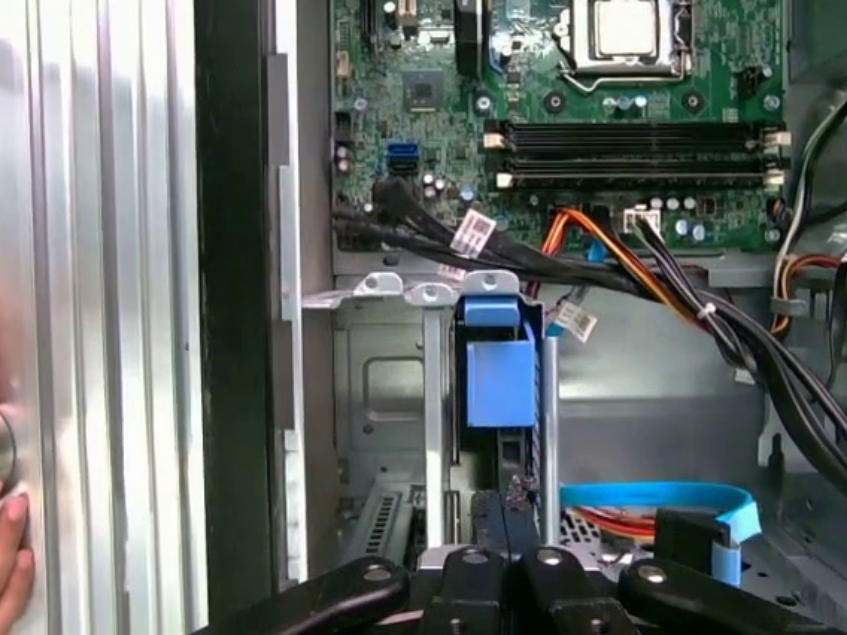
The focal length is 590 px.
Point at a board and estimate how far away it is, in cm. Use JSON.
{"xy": [400, 85], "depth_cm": 31.6}
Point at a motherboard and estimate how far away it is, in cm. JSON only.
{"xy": [533, 69], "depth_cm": 31.7}
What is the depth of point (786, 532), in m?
0.309
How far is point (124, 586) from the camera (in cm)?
34.6
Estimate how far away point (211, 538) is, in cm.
16.4
